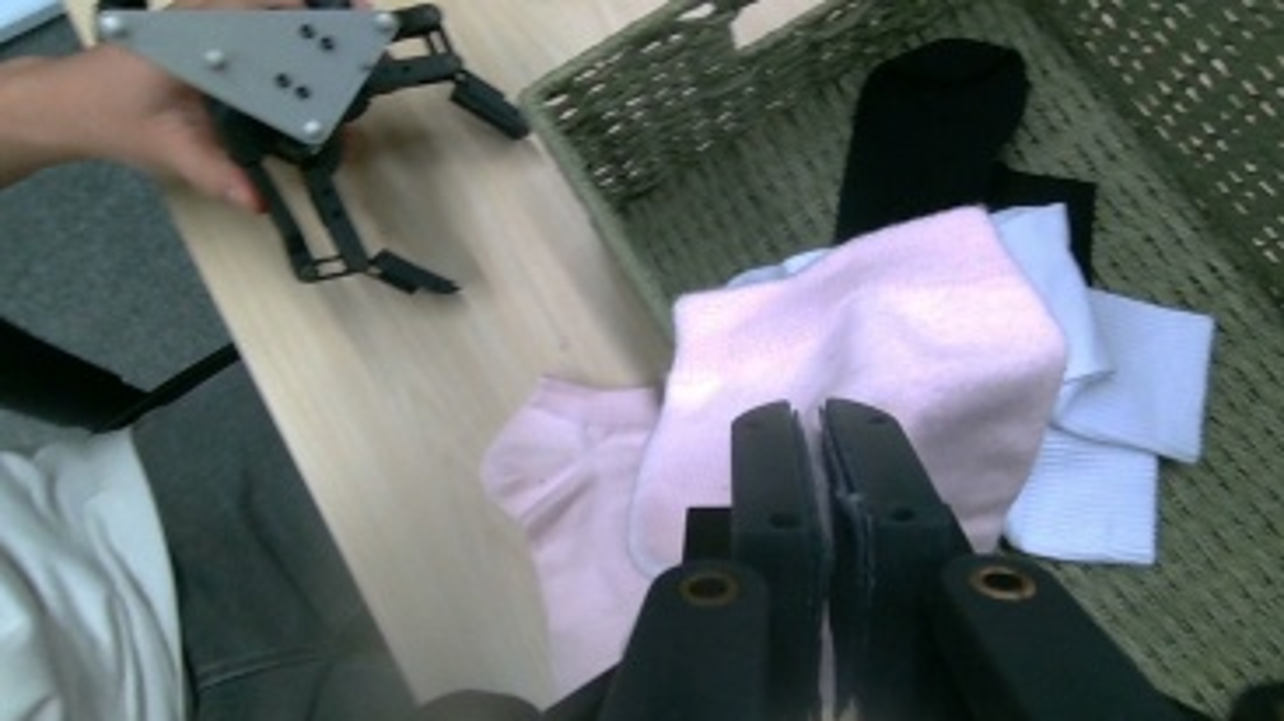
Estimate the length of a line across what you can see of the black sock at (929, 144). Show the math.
Physical span ≈ 6.9 cm
Edges: (856, 131), (993, 157)
Span in the image = √((993 − 856)² + (157 − 131)²) = 139 px
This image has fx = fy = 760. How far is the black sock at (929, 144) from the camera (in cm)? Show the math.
Depth = focal length × physical span / span in the image = 760 × 6.9 / 139 = 37.7 cm
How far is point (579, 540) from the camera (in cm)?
37.0
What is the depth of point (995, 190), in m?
0.361
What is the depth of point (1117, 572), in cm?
33.8
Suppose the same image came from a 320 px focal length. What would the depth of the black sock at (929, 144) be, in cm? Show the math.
Depth = focal length × physical span / span in the image = 320 × 6.9 / 139 = 15.9 cm
